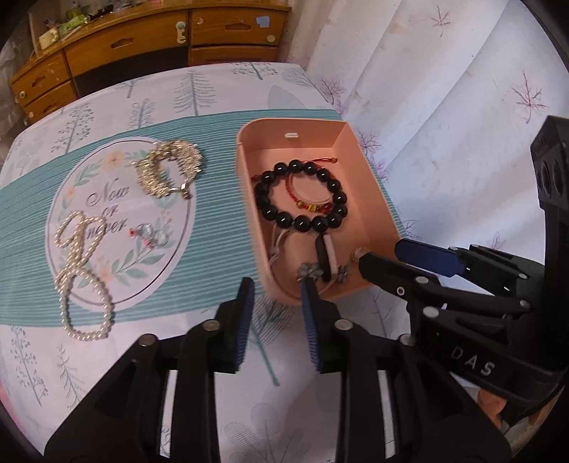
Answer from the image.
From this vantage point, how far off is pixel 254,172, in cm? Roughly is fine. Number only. 23
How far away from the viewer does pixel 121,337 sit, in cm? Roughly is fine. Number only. 14
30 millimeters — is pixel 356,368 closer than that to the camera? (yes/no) no
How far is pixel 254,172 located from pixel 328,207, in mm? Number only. 85
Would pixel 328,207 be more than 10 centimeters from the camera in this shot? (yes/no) yes
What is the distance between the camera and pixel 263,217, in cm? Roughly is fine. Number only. 19
